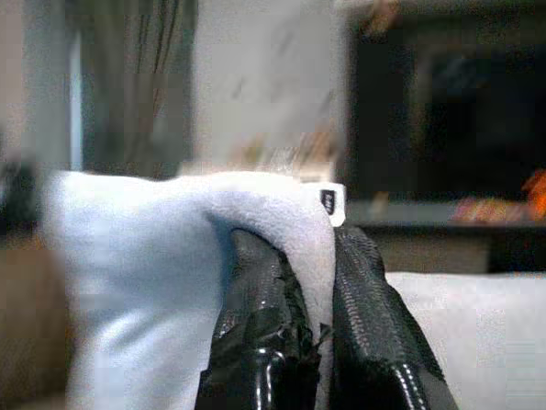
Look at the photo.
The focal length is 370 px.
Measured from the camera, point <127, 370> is 4.1 in away.
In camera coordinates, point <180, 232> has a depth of 3.9 in.
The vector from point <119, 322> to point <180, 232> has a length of 1.4 in.
